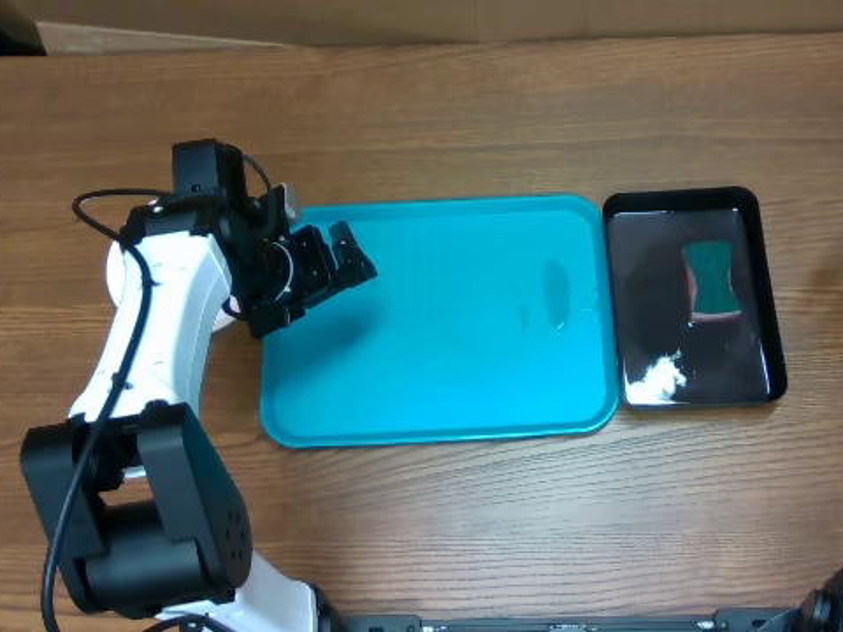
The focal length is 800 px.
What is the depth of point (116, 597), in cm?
46.3
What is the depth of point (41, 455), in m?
0.436
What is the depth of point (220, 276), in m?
0.591
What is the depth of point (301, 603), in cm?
66.8
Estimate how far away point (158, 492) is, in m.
0.445
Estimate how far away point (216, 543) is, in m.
0.459
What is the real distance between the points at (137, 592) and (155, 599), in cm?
1.2
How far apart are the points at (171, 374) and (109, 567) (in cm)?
11.4
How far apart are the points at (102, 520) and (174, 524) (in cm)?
5.6
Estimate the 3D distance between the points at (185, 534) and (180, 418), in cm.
6.8
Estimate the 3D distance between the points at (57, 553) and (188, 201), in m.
0.276
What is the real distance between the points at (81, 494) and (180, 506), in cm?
5.3
